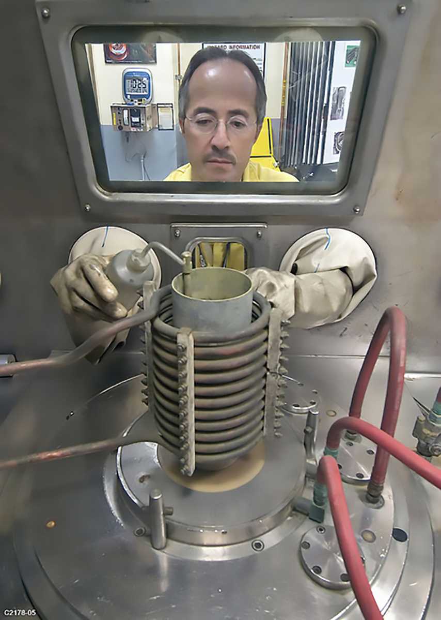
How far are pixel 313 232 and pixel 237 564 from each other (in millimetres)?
773

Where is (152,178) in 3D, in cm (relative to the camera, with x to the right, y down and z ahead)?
(-17, -33, 111)

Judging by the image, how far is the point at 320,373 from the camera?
4.01 feet

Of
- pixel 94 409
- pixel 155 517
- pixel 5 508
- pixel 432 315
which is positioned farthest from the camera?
pixel 432 315

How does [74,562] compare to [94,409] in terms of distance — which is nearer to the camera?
[74,562]

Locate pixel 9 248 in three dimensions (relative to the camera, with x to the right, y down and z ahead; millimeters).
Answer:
(-564, -164, 1187)

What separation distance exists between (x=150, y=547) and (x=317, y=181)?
2.86ft

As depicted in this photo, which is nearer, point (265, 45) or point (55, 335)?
point (265, 45)

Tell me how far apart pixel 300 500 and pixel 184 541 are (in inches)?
8.3

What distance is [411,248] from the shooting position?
3.78 ft

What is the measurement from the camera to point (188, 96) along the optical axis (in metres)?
1.04

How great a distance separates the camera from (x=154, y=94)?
987mm

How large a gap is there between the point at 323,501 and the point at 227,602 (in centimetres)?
22

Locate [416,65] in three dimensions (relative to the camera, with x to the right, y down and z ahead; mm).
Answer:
(415, -518, 939)

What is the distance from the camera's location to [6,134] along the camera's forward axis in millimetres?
1051

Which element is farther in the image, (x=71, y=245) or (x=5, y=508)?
(x=71, y=245)

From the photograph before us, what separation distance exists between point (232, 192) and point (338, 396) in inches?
22.9

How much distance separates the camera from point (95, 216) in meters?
1.14

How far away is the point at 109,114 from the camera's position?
1057 millimetres

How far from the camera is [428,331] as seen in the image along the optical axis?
1.25 meters

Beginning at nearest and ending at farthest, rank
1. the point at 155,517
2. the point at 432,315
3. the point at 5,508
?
the point at 155,517 < the point at 5,508 < the point at 432,315

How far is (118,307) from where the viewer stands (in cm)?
88

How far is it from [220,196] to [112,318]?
419mm
